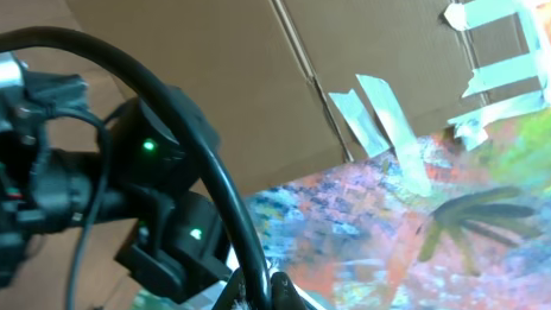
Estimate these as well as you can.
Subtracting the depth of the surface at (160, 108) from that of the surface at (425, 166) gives 74.3 cm.
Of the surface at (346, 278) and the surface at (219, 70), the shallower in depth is the surface at (219, 70).
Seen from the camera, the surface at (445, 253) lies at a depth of 89.1 cm.
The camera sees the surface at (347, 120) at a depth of 82.7 cm.
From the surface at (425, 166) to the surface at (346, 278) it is 34.6 cm.
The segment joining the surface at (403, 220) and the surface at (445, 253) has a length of 12.4 cm.
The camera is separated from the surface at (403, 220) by 89.0 cm.
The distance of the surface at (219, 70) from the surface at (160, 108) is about 77.5 cm.
